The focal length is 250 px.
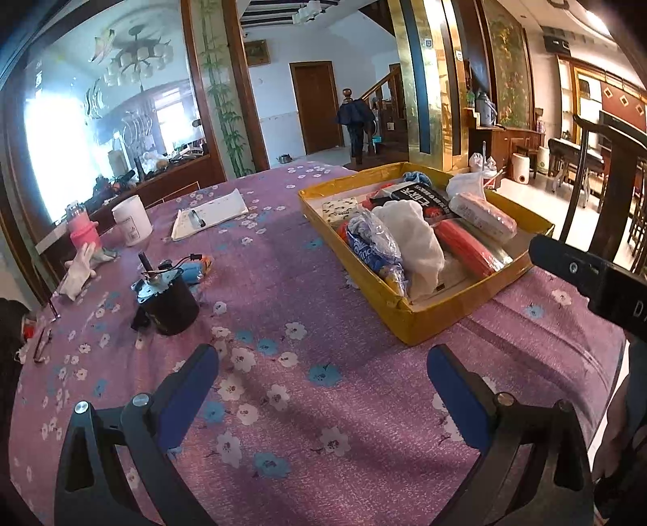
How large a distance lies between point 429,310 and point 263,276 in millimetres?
196

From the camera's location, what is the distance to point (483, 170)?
181.1 centimetres

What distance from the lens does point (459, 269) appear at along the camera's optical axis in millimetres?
215

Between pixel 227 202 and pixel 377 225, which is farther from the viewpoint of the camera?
pixel 227 202

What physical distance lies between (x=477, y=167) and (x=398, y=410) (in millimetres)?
2465

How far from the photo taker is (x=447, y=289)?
21.5 cm

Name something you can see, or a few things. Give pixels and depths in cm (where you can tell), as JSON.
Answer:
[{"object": "white glove", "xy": [81, 267]}, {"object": "black cup", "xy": [168, 302], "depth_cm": 21.5}, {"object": "pink tissue pack", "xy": [481, 215], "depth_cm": 21.6}, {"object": "red sponge", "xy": [465, 243], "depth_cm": 20.9}, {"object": "yellow cardboard tray", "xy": [421, 320], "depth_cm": 16.2}, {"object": "blue-and-white plastic pack", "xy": [376, 247], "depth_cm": 19.0}]

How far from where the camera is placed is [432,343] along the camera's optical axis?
0.588 ft

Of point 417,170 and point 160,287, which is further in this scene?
point 417,170

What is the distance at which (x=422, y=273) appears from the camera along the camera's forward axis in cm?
20.0

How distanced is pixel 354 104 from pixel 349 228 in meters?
3.203

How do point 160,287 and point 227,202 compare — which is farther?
point 227,202

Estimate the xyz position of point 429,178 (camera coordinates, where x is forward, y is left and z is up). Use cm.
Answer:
(39.2, -19.1, 16.9)

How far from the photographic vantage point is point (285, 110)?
3981 millimetres

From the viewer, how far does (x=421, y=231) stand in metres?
0.213

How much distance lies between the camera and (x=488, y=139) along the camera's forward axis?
6.010ft

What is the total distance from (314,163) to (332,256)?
53.6 cm

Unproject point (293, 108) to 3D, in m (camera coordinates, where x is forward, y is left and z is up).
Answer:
(4.029, 0.570, 3.193)
